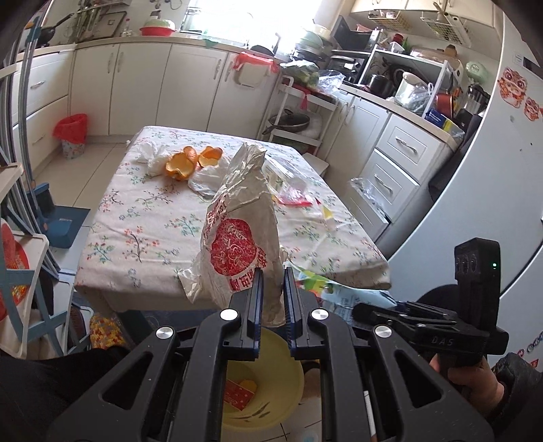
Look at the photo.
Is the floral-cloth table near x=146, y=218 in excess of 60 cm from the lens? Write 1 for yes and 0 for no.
0
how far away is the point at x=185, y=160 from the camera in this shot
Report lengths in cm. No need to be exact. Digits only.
36
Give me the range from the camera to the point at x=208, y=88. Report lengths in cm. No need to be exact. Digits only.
110
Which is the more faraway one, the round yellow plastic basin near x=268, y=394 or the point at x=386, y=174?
point at x=386, y=174
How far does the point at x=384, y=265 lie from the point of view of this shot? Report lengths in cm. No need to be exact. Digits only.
36
